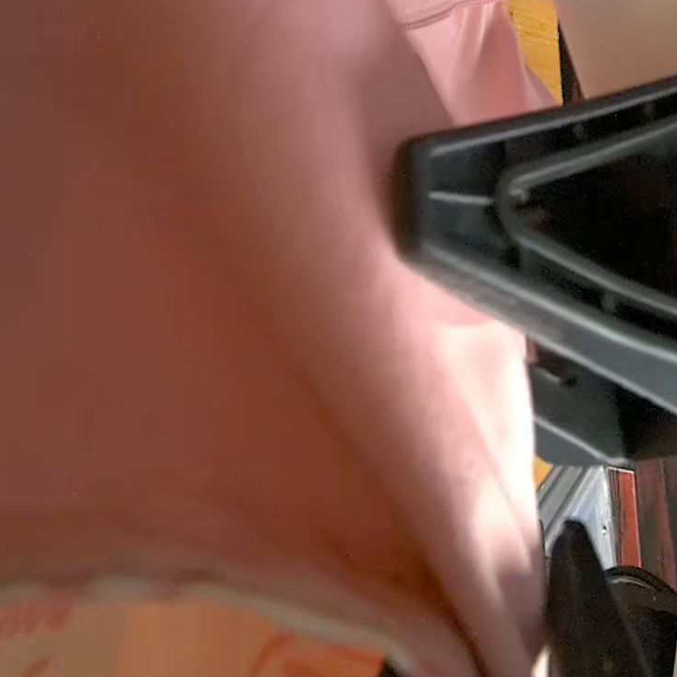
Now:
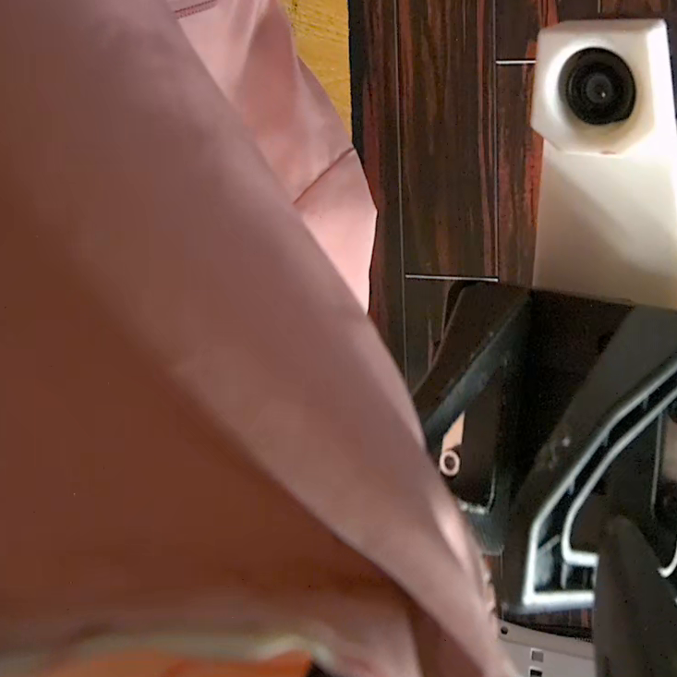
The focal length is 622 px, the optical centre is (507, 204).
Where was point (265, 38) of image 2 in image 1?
[492, 47]
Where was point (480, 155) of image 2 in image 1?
out of view
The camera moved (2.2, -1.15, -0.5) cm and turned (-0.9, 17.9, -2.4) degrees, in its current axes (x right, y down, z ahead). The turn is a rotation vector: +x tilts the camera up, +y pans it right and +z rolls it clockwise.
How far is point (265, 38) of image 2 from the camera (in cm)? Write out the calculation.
Match in image 1: (492, 47)
Lens distortion: small, but non-square pixels can throw off triangulation
Depth by eye ≈ 39.4 cm
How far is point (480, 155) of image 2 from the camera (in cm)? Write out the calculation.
Match in image 1: out of view, so can't triangulate
Depth by eye ≈ 69.0 cm
